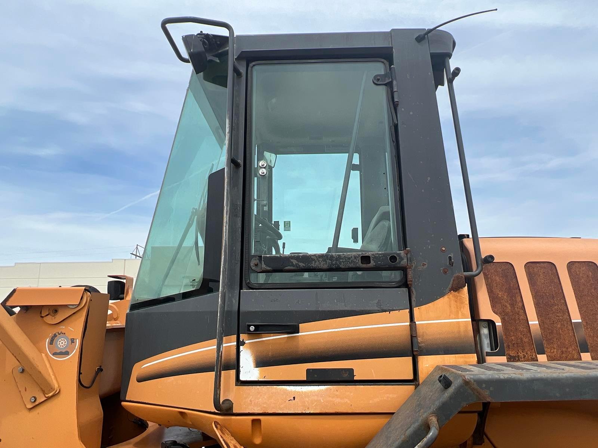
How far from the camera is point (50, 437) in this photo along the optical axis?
6.76ft

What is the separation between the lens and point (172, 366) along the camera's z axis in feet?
6.44

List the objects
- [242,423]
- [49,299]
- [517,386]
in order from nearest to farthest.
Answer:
[517,386] < [242,423] < [49,299]

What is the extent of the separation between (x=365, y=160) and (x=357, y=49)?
21.8 inches

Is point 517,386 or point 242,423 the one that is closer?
point 517,386

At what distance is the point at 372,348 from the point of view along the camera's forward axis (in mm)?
1814

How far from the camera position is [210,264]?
2.01 m

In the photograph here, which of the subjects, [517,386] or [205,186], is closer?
[517,386]

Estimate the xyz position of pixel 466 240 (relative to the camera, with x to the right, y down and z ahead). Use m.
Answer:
(0.81, 0.08, 2.12)

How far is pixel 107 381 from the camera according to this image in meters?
2.40

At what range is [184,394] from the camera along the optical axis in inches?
75.2

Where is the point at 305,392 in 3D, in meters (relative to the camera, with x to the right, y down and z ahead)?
(0.03, 0.70, 1.81)

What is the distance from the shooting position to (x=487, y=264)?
2.05 m

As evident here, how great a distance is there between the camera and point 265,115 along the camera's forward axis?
2.16 meters

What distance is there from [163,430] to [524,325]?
6.85 feet

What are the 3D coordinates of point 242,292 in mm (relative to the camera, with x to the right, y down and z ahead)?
(-246, 300, 1911)

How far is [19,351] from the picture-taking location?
2053 millimetres

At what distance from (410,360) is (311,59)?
1.49 metres

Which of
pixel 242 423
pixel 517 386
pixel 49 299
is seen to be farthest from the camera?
pixel 49 299

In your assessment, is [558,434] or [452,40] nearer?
[558,434]

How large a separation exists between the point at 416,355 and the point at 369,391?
24cm

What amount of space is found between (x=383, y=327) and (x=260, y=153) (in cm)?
99

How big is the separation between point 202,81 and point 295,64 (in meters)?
0.53
